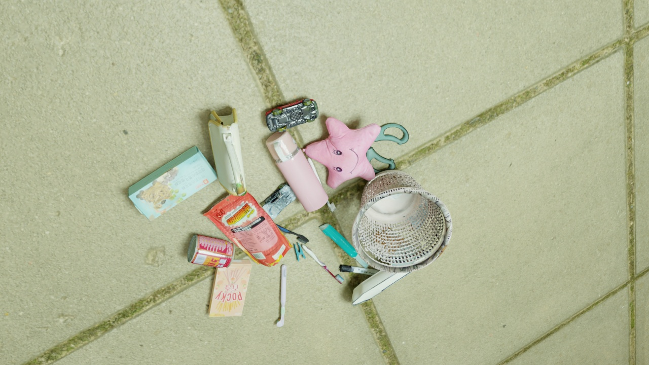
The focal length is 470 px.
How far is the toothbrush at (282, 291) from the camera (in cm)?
123.7
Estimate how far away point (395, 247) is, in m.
1.20
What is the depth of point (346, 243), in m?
1.24
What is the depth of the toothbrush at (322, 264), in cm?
124.6
